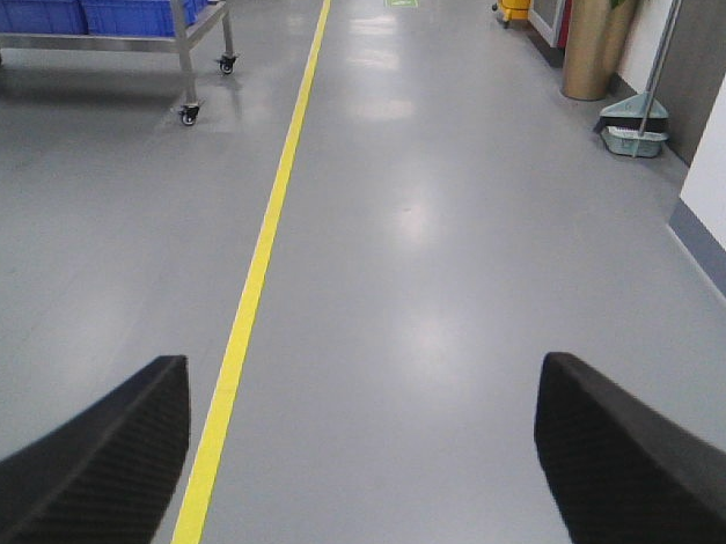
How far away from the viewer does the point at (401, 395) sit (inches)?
57.6 in
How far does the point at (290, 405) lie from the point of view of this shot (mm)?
1429 mm
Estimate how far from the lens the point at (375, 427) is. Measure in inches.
54.5 in
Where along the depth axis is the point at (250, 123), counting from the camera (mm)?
2800 mm
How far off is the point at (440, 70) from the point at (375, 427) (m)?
2.741 m
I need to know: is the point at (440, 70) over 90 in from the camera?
yep
